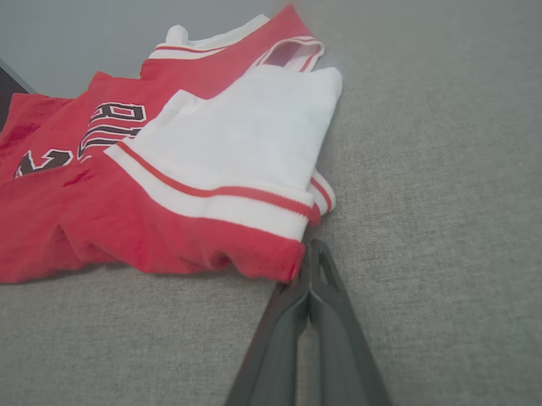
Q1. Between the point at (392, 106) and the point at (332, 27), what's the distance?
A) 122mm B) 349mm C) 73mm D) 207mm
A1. A)

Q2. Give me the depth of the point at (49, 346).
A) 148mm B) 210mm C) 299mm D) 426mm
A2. A)

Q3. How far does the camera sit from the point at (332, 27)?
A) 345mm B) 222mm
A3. B)

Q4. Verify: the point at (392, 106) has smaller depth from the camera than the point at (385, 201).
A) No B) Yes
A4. A)

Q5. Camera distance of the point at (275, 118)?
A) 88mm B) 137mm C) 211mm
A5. B)

